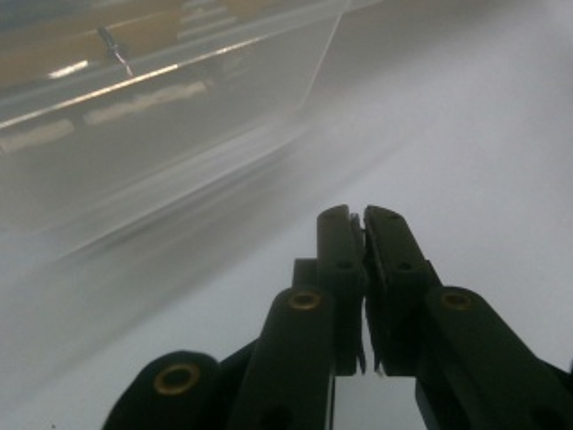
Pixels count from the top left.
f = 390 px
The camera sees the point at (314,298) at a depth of 2.9 inches.
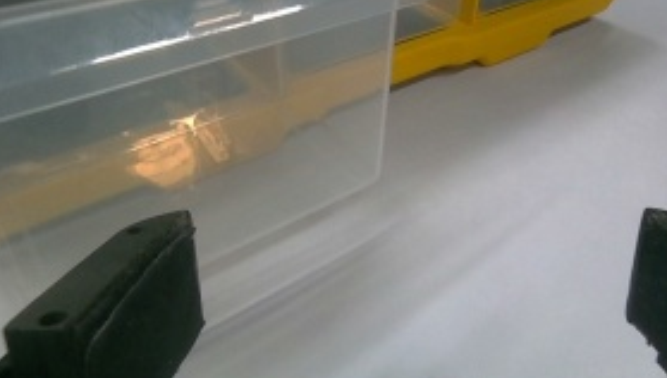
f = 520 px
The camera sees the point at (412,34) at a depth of 10.5 inches.
